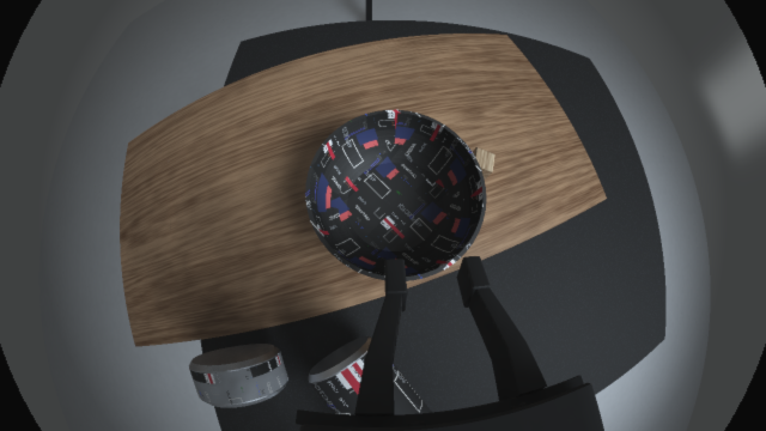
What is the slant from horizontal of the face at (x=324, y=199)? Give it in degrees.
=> 65
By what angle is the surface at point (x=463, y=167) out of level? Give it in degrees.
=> 78
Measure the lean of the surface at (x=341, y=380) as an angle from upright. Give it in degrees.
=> 89
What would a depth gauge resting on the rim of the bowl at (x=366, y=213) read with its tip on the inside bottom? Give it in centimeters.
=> 5.3
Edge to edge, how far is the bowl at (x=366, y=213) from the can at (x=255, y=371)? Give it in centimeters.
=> 9.6
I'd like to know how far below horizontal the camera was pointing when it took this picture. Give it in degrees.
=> 76
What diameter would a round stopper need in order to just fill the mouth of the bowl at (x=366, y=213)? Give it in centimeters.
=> 13.5
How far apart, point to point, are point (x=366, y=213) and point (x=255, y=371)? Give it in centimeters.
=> 16.7
